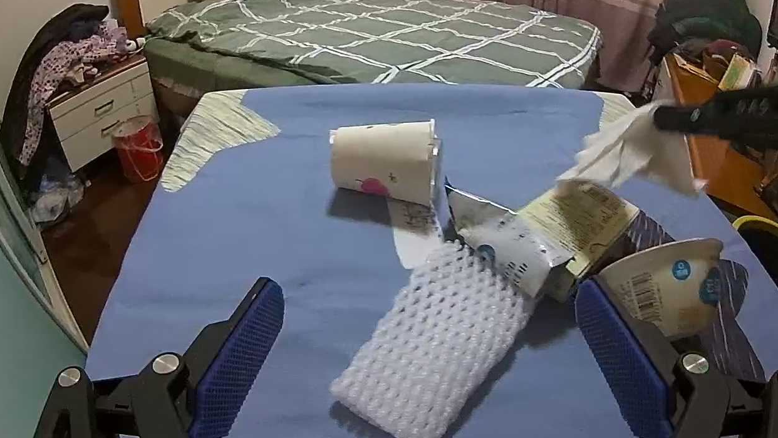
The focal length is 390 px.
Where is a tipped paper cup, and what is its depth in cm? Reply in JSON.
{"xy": [385, 163], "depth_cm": 31.1}
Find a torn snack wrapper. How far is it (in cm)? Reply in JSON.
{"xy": [528, 244], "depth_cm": 25.0}
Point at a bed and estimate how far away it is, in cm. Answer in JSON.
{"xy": [379, 31], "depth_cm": 150.7}
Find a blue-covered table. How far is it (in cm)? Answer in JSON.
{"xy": [254, 244], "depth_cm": 28.1}
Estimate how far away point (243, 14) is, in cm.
170.2
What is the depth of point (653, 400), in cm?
6.2
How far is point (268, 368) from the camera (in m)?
0.200
